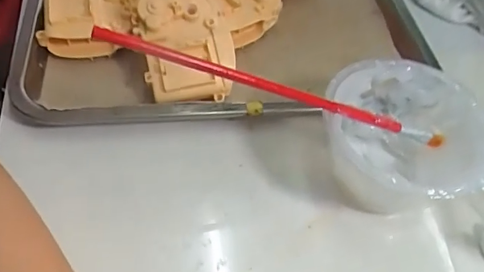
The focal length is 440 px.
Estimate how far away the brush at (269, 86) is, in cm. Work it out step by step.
Edges: (91, 29), (444, 142)
Real span across the line of sight ≈ 22.5 cm
Span in the image = √((444 - 91)² + (142 - 29)²) = 371 px
Depth = focal length · real span / span in the image = 440 · 22.5 / 371 = 26.7 cm
